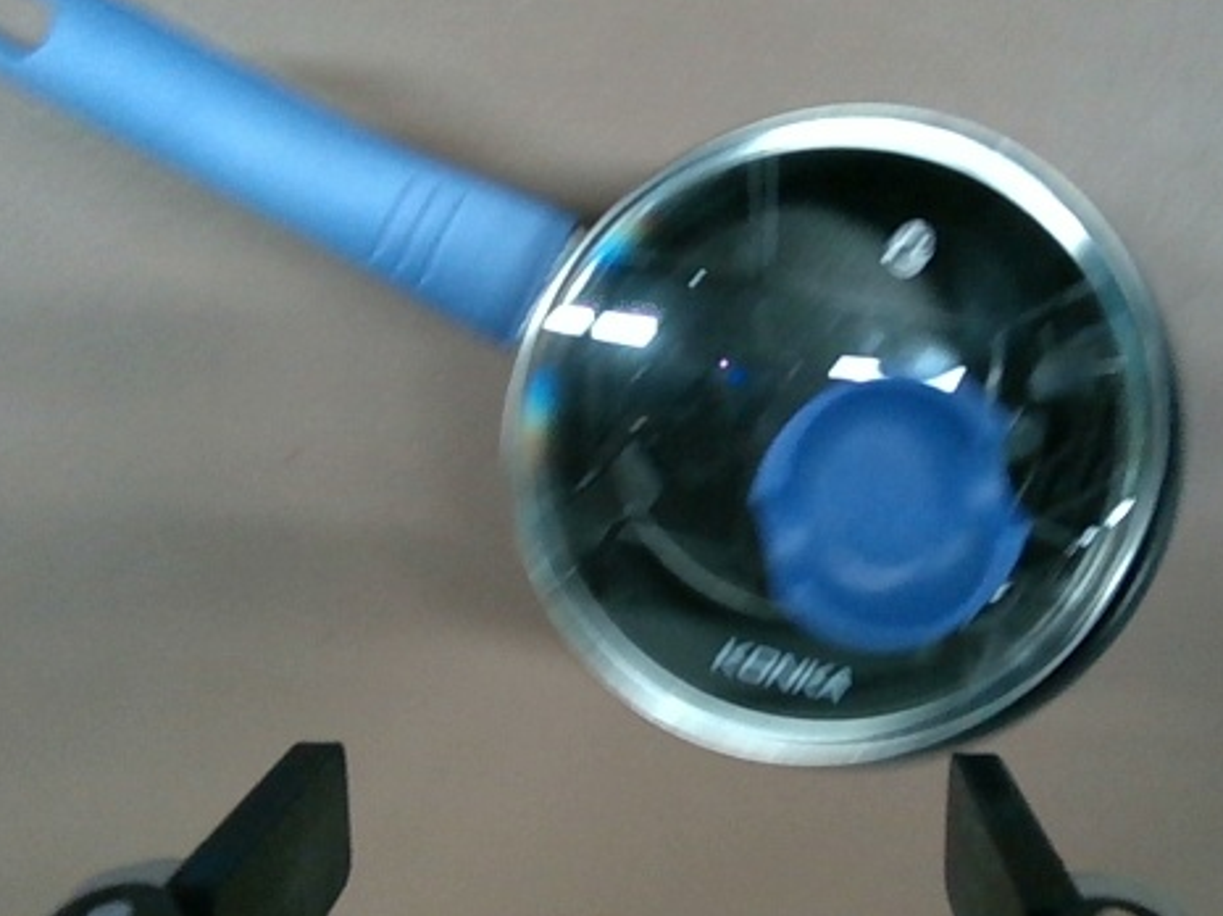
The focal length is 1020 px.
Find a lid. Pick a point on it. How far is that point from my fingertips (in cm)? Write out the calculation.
Where the fingertips would meet: at (649, 810), depth ≈ 16.4 cm
Lid: at (842, 414), depth ≈ 21.8 cm
Ahead = object depth - fingertip depth = 21.8 - 16.4 = 5.4 cm
Right of the fingertips ≈ 3.8 cm
Down from the fingertips ≈ -6.4 cm
Total distance = √(ahead² + right² + down²) = √(5.4² + 3.8² + (-6.4)²) = 9.2 cm
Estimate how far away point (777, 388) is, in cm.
25.5
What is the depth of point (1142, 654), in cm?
36.5
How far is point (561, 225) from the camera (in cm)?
26.8
